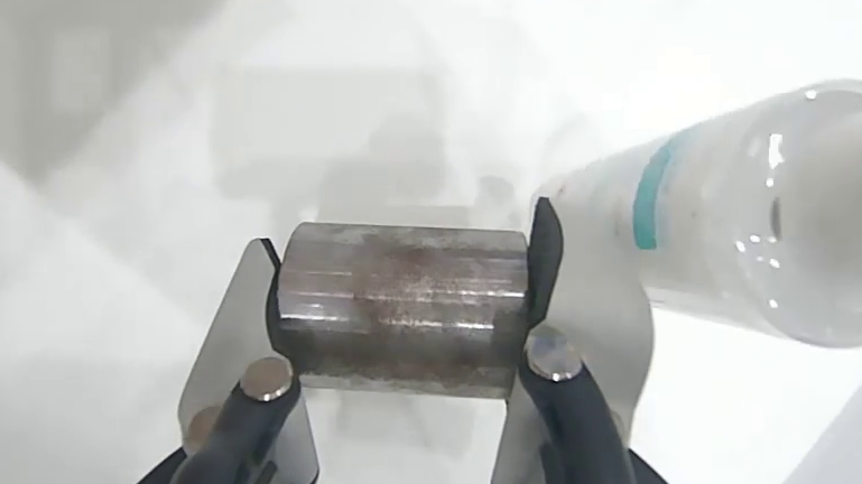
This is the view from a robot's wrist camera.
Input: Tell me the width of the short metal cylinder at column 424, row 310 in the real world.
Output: Close to 30 millimeters.
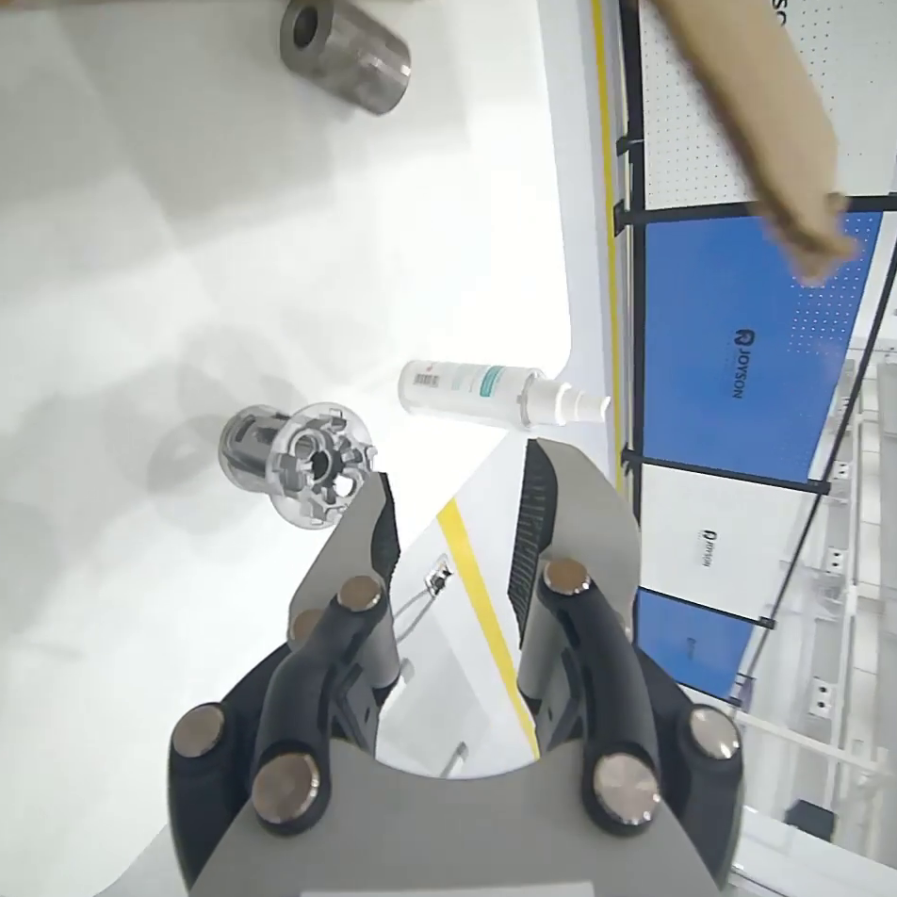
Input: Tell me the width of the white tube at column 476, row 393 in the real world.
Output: Close to 35 millimeters.
